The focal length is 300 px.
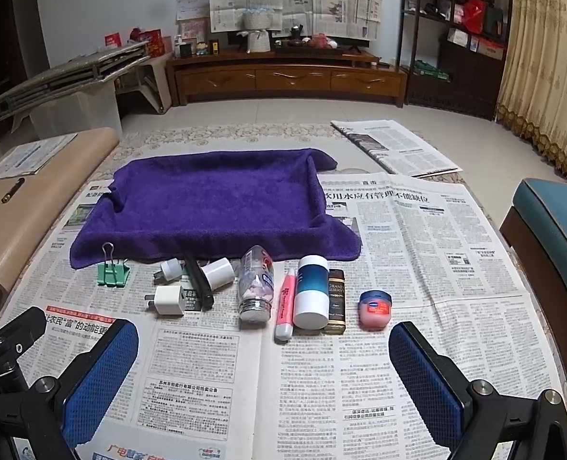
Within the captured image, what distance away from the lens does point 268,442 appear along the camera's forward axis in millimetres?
202

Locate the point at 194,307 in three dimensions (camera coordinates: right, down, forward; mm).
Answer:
(-96, 84, 303)

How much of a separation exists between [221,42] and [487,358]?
93.58 inches

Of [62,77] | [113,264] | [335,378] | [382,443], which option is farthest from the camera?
[62,77]

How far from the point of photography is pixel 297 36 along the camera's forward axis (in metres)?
1.833

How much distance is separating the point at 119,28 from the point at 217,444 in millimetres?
2870

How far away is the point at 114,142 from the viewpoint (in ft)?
2.019

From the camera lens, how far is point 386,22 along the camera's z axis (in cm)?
191.9

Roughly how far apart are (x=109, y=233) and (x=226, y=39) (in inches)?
83.86

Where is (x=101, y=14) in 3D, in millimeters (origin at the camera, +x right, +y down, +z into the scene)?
(-1545, -1932, 1703)

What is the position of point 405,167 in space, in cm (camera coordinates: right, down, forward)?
(23.4, -11.9, 52.2)

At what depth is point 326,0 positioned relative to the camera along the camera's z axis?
1642mm

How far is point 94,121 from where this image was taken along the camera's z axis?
4.263 feet

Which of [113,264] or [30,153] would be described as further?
[30,153]

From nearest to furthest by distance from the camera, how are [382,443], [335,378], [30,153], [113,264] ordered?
[382,443], [335,378], [113,264], [30,153]

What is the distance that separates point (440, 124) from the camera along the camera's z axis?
1.885m

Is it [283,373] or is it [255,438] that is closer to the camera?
[255,438]

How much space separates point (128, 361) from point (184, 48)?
2.315m

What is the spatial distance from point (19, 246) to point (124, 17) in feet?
8.297

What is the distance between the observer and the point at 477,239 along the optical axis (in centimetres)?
38.7

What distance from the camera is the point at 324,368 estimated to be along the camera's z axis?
25.6cm

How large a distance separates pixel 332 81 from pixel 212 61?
89.3cm

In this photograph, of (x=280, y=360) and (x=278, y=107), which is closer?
(x=280, y=360)
